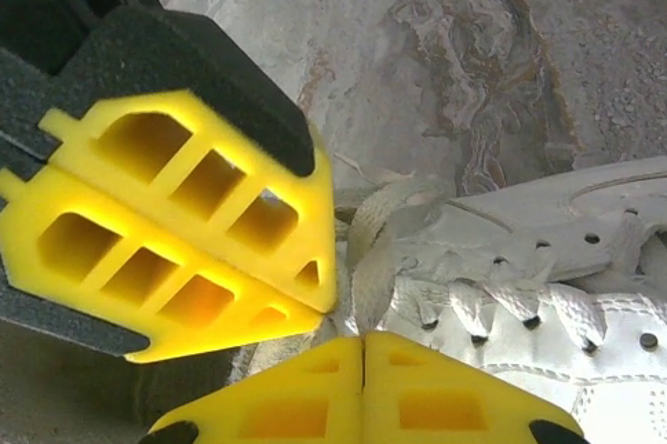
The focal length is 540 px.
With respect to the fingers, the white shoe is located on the right.
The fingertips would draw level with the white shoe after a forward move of 0.032 m.
